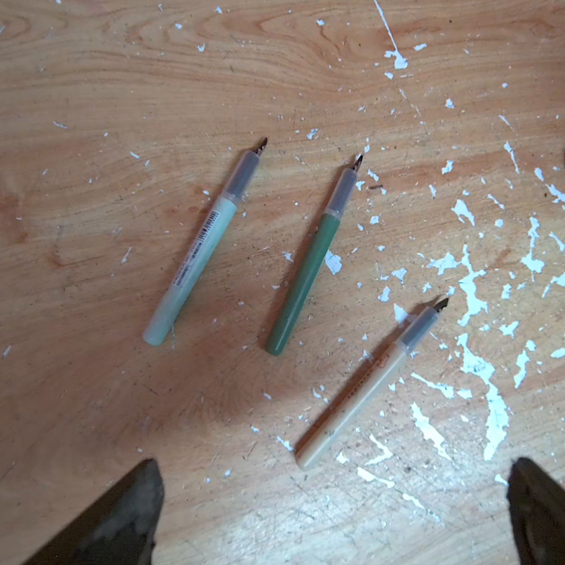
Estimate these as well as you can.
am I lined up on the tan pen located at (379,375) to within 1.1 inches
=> no
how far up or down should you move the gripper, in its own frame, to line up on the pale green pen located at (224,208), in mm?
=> The up/down offset of the pale green pen located at (224,208) from the tool axis, in the gripper's frame, is 31 millimeters up.
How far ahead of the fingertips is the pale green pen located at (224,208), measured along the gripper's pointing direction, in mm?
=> The approach depth from the fingertips to the pale green pen located at (224,208) is about 127 millimeters.
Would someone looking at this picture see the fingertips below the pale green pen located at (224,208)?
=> Yes.
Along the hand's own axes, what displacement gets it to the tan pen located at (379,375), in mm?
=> The TCP reaches the tan pen located at (379,375) after a tool-frame translation of 28 millimeters right, 48 millimeters down and 91 millimeters forward.
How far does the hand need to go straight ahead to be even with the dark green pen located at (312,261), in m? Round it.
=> The along-axis distance from the fingertips to the dark green pen located at (312,261) works out to 0.12 meters.
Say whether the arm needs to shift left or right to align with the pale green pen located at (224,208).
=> From the hand's current position, the pale green pen located at (224,208) is to the left.
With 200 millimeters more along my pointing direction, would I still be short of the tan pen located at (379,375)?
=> no
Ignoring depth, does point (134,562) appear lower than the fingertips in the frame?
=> Yes.
